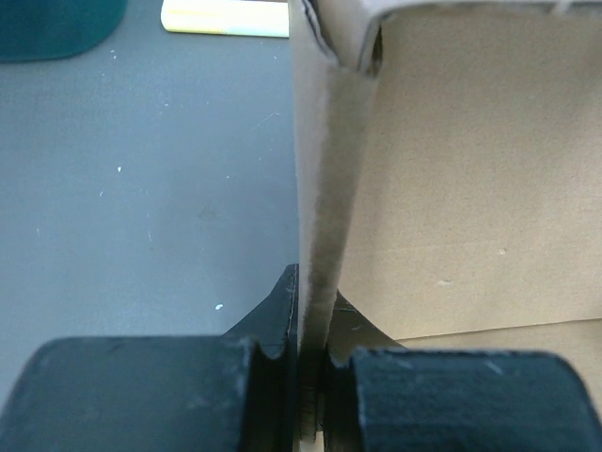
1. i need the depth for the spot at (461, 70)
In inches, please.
3.7 in
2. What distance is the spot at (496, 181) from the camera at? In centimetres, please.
12.3 cm
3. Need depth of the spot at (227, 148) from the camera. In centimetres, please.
23.3 cm
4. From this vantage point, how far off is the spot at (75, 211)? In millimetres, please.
218 mm
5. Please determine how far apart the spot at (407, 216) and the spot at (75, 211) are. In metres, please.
0.195 m
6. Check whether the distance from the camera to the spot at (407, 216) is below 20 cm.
yes
